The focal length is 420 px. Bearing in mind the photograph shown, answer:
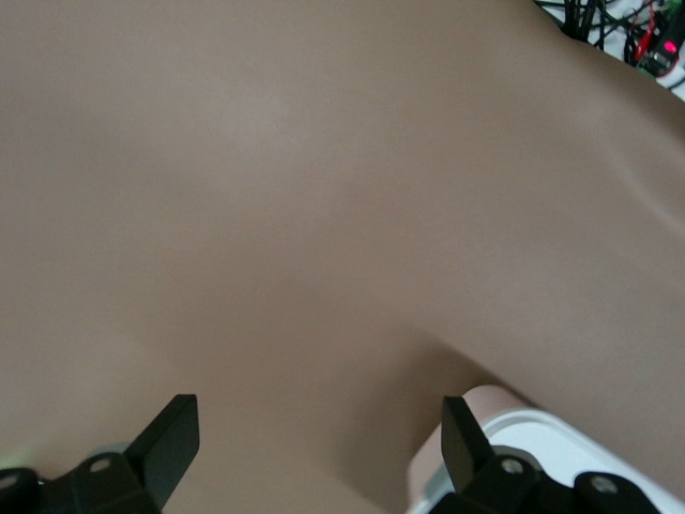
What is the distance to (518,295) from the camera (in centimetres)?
56.8

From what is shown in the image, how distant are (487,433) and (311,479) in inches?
11.90

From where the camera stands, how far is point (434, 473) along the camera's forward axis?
1.452 feet

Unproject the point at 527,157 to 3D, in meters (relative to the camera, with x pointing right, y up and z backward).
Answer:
(0.241, 0.138, -0.549)

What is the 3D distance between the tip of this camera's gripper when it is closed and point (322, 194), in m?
0.428

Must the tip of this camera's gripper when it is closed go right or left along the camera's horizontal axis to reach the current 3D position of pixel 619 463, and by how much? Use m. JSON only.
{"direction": "right", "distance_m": 0.301}

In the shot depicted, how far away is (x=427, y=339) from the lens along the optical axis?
22.79 inches

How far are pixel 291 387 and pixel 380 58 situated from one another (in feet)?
1.529

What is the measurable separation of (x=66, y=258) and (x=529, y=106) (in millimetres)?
669

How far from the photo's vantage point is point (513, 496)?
3.64 inches

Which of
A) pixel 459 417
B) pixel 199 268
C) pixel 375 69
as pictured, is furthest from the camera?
pixel 199 268

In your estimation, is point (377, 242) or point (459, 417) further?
point (377, 242)

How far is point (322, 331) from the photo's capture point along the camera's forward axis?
58.3 cm

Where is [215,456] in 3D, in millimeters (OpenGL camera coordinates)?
(-192, -287, -607)

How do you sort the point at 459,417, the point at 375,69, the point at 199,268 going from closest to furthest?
the point at 459,417, the point at 375,69, the point at 199,268

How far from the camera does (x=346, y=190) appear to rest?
56.2cm

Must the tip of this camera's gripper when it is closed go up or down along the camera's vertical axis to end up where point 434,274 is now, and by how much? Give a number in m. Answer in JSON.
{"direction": "up", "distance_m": 0.044}

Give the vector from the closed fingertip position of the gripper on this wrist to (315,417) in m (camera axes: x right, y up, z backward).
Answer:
(-0.034, -0.162, -0.432)

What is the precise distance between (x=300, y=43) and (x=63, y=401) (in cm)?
61.2

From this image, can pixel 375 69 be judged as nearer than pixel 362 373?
Yes

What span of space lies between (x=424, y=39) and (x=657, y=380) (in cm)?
56.6

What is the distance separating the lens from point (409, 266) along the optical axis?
569 mm

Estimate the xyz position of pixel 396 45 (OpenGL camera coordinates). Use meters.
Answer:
(0.066, 0.283, -0.541)

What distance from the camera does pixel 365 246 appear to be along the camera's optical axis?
56.9cm

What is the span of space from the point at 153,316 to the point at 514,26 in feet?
2.055

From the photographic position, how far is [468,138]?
1.802ft

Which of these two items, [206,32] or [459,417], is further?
[206,32]
